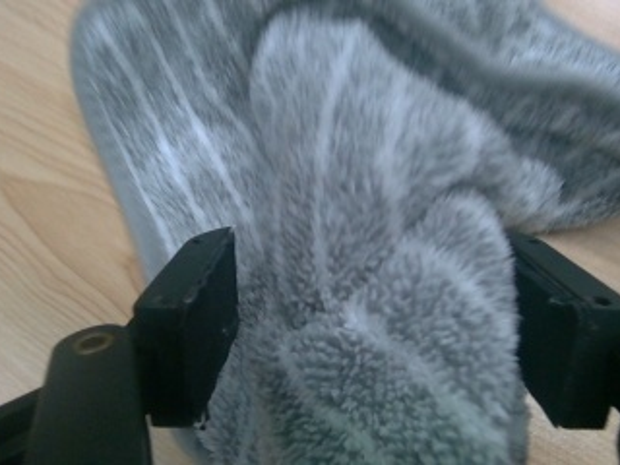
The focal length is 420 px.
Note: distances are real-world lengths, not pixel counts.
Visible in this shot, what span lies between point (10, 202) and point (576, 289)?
167 millimetres

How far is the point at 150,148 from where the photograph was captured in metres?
0.14

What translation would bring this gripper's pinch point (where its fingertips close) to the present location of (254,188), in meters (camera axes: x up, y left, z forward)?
(0.019, 0.028, 0.012)

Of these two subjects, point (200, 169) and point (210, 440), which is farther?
point (200, 169)

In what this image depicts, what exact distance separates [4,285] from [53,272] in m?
0.02

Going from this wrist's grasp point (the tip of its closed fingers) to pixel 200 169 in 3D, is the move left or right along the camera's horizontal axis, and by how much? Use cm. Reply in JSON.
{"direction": "left", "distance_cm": 4.8}

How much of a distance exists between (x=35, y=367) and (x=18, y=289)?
2.6 centimetres

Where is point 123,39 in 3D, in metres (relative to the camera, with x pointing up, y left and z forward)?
(0.059, 0.057, 0.129)

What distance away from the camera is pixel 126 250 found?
0.14m

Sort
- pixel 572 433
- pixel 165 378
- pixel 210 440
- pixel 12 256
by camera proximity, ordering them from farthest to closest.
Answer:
pixel 12 256 → pixel 572 433 → pixel 210 440 → pixel 165 378

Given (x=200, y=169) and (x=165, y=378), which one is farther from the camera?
(x=200, y=169)

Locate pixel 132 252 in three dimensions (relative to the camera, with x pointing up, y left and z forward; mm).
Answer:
(-7, 58, 140)

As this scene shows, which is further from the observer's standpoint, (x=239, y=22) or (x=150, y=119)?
(x=150, y=119)

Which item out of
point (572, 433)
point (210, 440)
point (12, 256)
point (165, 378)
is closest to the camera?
point (165, 378)

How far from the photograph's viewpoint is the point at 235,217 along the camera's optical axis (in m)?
0.12

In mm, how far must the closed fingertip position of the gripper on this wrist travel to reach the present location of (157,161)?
76

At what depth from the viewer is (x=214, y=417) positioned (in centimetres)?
9.7

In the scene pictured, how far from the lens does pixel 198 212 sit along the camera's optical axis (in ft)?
0.44

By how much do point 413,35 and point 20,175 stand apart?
13.8 centimetres

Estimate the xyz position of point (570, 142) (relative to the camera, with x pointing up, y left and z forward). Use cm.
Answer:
(2.5, -7.3, 11.5)

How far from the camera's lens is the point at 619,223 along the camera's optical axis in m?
0.14

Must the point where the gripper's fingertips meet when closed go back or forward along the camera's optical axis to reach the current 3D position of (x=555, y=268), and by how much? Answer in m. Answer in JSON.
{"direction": "back", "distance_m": 0.036}

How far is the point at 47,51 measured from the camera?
165mm

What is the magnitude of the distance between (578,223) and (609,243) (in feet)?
0.06

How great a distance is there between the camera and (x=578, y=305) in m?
0.07

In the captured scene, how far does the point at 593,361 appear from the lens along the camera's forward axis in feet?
0.22

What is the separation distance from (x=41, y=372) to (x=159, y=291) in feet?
0.28
